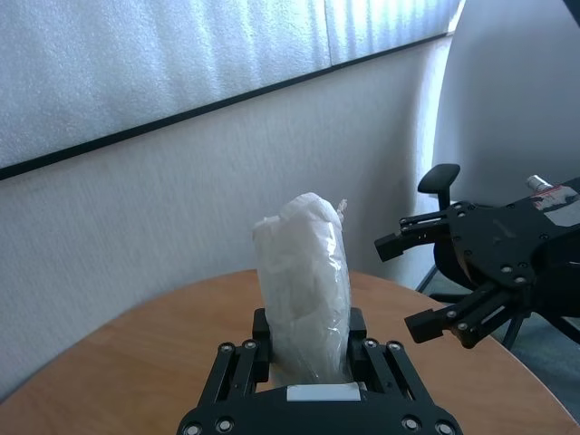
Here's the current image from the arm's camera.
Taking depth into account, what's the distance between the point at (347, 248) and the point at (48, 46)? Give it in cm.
I get 80.5 cm.
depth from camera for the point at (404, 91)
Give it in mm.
1085 mm or so.
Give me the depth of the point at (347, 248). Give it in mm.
About 1006 mm.
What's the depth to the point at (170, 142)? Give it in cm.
53.3 cm or so.
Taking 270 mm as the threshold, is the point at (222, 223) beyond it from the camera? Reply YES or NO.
YES
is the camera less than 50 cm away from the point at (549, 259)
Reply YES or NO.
YES
